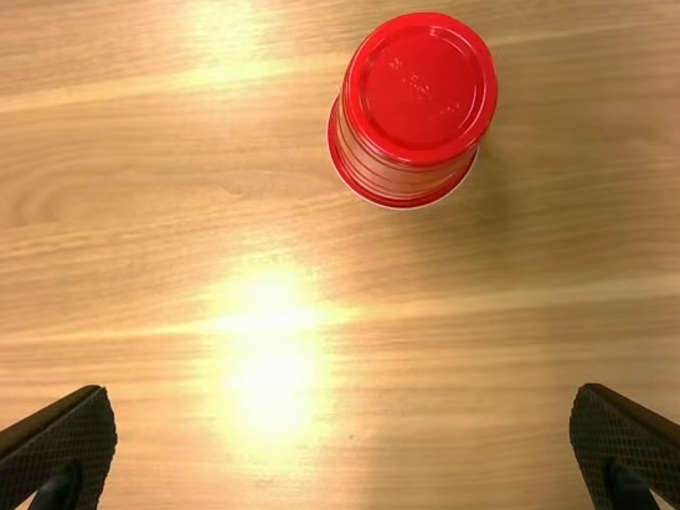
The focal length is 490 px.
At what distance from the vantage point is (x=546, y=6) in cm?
29.1

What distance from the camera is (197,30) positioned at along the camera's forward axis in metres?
0.30

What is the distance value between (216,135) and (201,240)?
6.9cm

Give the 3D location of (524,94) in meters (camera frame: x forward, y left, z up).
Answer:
(0.297, -0.114, 0.099)

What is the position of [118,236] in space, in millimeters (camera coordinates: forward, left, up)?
(322, 148, 13)

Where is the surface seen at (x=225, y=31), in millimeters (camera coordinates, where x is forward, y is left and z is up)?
(304, 73, 143)

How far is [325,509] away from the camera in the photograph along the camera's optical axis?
33.1 cm

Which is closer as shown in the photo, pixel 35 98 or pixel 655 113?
pixel 655 113

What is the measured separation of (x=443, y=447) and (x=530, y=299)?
0.368ft

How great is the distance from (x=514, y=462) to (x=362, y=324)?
0.13 m

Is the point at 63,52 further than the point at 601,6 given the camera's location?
Yes

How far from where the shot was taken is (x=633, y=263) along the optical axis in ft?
1.00

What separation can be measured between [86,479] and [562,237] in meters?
0.30

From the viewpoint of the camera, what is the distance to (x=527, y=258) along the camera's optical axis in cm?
30.7

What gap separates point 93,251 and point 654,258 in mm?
364

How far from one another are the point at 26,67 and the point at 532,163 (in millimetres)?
335

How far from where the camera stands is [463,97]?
0.20 meters

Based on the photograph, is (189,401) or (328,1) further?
(189,401)

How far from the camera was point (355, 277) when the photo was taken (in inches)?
12.41

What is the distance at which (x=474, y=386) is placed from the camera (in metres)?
0.32

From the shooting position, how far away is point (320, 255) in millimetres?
315
